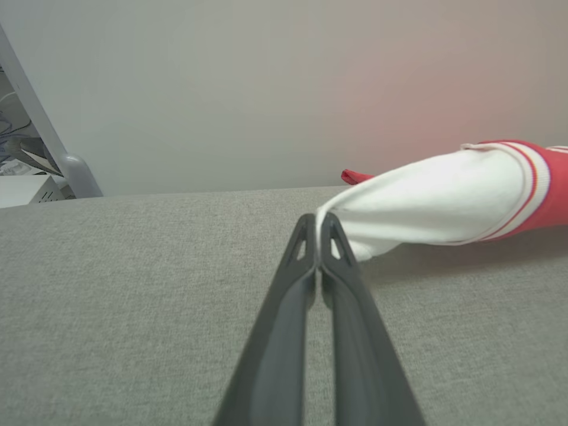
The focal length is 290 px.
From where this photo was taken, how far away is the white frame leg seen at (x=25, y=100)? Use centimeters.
Roughly 42.8 cm.
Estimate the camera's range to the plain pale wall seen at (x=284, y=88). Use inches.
Roughly 16.3 in.
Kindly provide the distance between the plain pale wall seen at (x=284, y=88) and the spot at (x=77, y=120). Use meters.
Estimated: 0.321 m.
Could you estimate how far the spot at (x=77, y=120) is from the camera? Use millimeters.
About 453 mm.
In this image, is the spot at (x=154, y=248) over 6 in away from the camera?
yes
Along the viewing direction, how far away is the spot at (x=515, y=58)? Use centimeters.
It's about 37.5 cm away.
